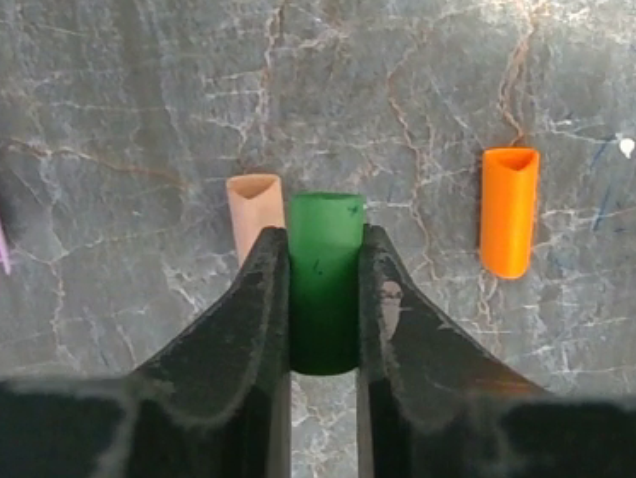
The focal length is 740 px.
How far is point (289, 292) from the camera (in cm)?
11.3
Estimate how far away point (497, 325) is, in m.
0.196
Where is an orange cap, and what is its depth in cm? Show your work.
Location: (508, 163)
Edge pixels: (503, 277), (512, 148)
Span in the image = sqrt((512 - 503)**2 + (277 - 148)**2) = 129 px
Real span ~ 3.2 cm
Depth = focal length * real span / span in the image = 740 * 3.2 / 129 = 18.4 cm
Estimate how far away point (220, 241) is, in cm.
18.5
